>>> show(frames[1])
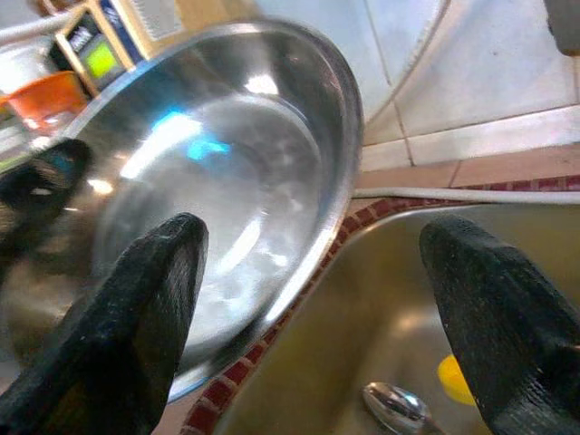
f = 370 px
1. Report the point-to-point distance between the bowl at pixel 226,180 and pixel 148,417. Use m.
0.118 meters
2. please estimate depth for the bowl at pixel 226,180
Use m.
0.171 meters
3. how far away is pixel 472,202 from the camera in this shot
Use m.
0.337 meters
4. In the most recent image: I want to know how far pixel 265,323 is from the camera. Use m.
0.095 meters
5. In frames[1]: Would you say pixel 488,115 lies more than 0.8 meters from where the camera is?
no
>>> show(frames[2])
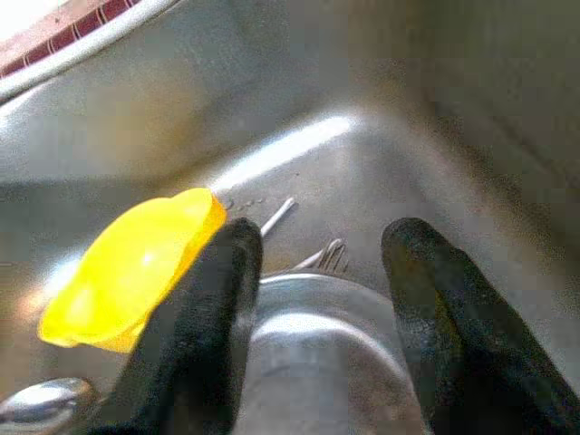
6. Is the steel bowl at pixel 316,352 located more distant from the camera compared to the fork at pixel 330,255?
no
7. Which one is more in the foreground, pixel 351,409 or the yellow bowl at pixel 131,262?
pixel 351,409
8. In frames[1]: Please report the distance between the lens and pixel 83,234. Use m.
0.182 meters
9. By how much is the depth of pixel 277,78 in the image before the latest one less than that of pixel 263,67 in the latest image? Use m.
0.086 meters
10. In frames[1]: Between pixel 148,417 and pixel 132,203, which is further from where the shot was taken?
pixel 132,203
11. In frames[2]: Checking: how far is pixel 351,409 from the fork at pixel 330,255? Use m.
0.102 meters
